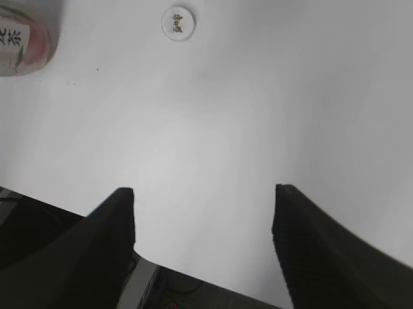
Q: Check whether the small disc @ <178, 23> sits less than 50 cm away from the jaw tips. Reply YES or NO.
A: YES
